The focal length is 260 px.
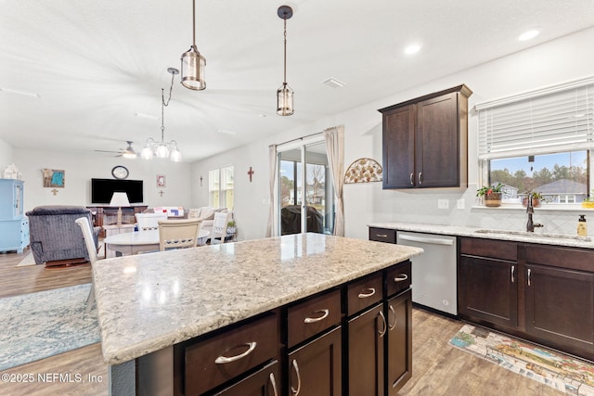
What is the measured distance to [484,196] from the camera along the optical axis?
8.97ft

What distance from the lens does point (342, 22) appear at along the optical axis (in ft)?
7.17

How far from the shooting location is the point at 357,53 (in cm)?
264

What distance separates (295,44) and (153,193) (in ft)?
28.0

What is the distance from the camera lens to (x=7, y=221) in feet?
17.7

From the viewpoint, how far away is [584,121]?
2.28 meters

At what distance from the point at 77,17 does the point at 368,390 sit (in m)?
3.32

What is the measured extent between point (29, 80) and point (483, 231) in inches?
215

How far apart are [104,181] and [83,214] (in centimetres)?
439

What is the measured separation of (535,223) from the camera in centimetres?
247

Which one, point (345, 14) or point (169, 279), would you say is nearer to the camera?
point (169, 279)

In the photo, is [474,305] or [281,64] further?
[281,64]

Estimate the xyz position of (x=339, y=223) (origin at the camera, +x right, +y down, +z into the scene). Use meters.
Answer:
(0.69, 0.42, 4.16)

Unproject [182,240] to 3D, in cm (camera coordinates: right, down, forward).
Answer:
(-124, 46, 277)

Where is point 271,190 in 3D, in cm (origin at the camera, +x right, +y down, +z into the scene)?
(-57, -17, 569)

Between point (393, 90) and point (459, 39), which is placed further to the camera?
point (393, 90)

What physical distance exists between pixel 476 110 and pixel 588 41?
3.02 ft

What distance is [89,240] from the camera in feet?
8.43

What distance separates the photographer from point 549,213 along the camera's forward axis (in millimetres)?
2398

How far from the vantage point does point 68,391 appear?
1648mm

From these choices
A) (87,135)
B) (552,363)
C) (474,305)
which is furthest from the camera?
(87,135)

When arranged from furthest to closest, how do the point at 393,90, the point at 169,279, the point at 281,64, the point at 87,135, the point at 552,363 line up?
the point at 87,135 > the point at 393,90 > the point at 281,64 > the point at 552,363 > the point at 169,279

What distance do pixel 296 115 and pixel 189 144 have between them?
3492 mm
